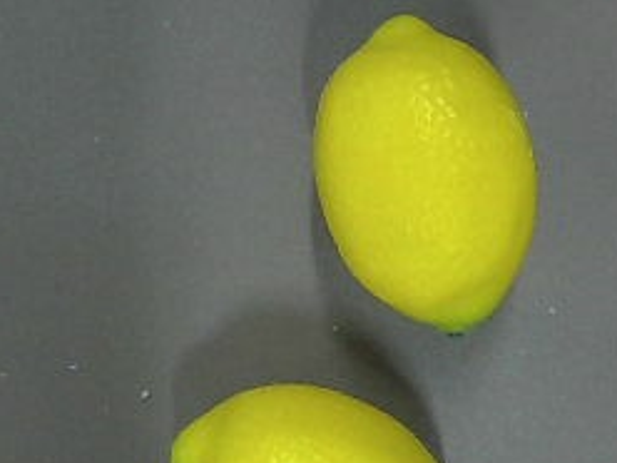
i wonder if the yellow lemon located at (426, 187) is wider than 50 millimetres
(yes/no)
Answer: Yes
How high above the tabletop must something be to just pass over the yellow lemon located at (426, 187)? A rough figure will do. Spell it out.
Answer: Sixty-one millimetres
